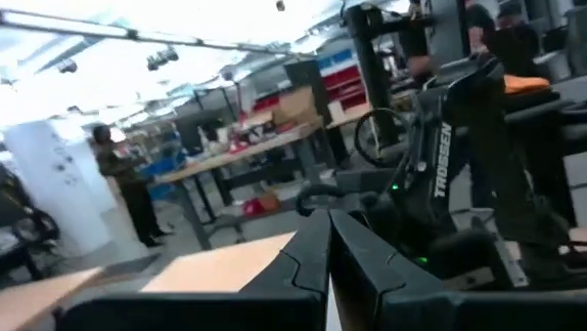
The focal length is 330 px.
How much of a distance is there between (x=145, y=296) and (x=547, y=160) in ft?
3.19

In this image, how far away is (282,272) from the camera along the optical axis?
6.4 cm

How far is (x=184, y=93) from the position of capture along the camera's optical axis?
190.43 inches

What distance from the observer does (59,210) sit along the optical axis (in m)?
3.86

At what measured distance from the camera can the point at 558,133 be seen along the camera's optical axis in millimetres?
773

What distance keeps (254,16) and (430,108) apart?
4.76 meters

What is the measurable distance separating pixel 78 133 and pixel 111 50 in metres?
1.16

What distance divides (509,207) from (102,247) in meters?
4.75

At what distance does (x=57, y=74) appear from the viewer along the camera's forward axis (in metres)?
4.04

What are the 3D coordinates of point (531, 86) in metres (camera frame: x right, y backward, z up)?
(0.578, -0.790, 0.192)

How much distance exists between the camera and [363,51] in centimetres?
91.8

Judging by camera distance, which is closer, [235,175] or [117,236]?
[235,175]

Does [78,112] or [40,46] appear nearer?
[40,46]

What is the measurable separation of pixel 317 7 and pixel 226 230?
3506mm

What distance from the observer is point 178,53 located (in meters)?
4.62

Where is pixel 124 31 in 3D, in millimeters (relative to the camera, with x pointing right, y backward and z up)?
(-1885, -3694, 1493)

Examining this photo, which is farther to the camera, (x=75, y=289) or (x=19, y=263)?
(x=19, y=263)

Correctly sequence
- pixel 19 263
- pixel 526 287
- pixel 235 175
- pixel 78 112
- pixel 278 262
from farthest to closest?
pixel 78 112 → pixel 235 175 → pixel 19 263 → pixel 526 287 → pixel 278 262

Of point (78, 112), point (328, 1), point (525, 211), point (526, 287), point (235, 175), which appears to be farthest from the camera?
point (328, 1)

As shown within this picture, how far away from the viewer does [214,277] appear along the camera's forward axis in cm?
104.8

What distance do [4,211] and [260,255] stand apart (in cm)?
178.4

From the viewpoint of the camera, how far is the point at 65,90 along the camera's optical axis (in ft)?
13.46

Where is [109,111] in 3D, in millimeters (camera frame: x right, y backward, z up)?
(-2481, -4491, 733)
